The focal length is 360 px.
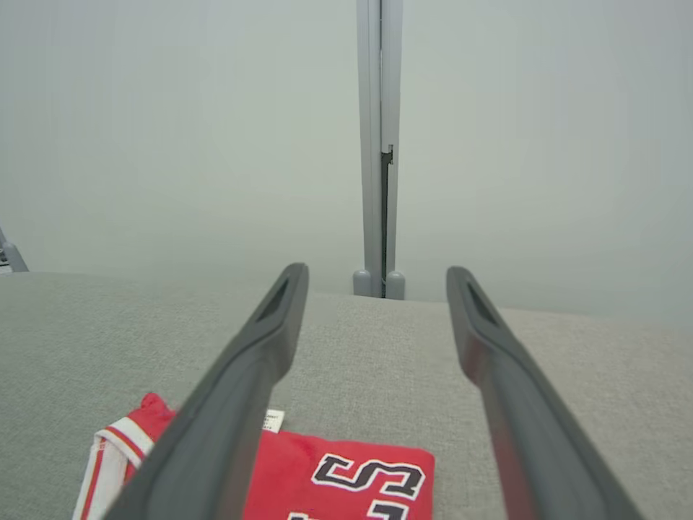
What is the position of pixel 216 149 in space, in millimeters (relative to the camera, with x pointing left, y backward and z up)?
(249, -700, 212)

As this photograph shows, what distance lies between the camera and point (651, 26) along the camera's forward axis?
1.411ft

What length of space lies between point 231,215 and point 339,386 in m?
0.55

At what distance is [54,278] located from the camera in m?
0.57

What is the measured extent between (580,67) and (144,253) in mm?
950

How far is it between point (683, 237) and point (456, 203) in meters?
0.40

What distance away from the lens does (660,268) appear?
1.884ft

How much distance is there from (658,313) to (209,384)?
83.2 centimetres

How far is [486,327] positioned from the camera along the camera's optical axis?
0.08 m

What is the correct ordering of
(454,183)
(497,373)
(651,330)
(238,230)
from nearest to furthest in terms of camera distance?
(497,373) → (651,330) → (454,183) → (238,230)

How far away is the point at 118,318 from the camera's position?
0.44m

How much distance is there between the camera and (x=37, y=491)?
0.25 m

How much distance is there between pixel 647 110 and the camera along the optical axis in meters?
0.48

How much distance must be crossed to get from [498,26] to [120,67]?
0.67 metres

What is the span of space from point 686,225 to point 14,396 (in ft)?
2.99

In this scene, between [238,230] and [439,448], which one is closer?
[439,448]

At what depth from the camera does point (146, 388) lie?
1.077ft

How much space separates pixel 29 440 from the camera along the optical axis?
0.29m

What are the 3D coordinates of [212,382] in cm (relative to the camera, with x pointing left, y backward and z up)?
(2.6, -7.1, -2.4)

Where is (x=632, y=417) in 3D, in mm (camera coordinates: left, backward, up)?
(-235, -265, -131)

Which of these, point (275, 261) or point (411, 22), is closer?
point (411, 22)

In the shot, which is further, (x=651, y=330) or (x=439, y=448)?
(x=651, y=330)

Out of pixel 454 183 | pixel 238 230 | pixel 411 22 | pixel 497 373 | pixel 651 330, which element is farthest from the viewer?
pixel 238 230
